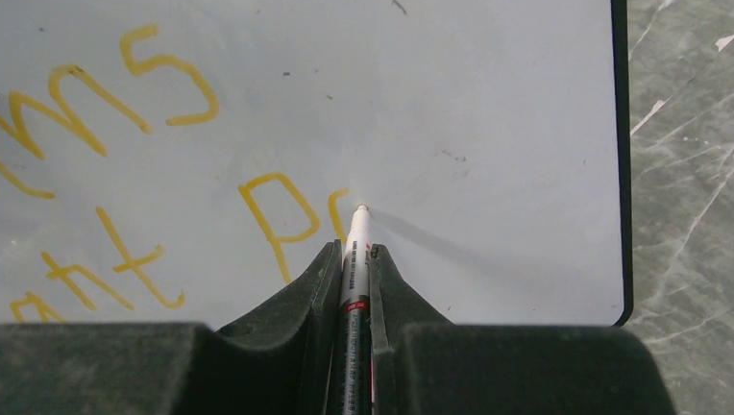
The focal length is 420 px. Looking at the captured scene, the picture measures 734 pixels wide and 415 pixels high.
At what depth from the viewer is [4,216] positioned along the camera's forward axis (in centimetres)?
18.7

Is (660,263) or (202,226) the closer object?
(202,226)

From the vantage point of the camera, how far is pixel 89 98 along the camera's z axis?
15.9cm

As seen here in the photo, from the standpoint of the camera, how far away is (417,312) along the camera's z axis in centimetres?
8.7

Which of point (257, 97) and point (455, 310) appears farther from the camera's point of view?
point (455, 310)

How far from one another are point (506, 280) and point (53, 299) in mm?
241

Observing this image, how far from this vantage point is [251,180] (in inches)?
7.26

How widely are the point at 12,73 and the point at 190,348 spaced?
0.173m

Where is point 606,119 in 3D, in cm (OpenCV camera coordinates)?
(10.6, -3.9, 18.0)

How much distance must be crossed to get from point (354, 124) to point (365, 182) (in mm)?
28

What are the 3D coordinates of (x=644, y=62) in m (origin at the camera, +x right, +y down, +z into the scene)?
(0.231, -0.121, 0.340)

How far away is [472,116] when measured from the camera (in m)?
0.175

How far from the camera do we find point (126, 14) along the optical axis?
0.144m

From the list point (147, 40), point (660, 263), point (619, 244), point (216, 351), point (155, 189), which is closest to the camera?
point (216, 351)

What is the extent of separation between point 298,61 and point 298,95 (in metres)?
0.013

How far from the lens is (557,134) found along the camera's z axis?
0.182m

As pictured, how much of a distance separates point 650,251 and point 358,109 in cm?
25.0

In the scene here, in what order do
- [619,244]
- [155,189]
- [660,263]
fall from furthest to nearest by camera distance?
1. [660,263]
2. [619,244]
3. [155,189]

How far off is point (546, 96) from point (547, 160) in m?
0.032

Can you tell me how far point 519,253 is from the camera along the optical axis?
0.219 metres

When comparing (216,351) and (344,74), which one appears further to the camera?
(344,74)

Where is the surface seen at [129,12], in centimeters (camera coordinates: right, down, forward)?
(-8.3, -6.8, 14.3)

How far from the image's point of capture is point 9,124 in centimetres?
16.2
